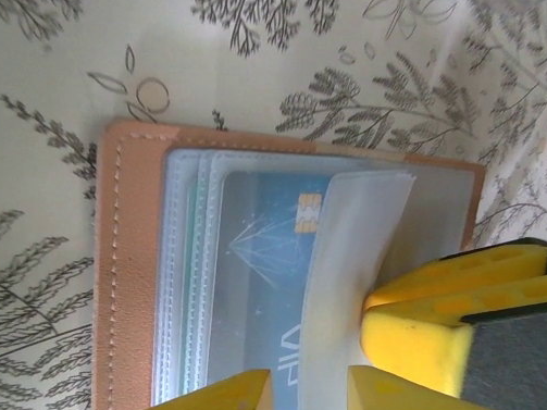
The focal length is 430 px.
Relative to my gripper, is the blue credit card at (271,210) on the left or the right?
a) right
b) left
b
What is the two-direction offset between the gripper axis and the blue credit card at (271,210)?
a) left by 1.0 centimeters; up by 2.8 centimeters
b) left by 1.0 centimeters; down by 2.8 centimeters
a
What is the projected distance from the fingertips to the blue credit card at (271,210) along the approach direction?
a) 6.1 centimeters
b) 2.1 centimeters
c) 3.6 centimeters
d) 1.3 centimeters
c
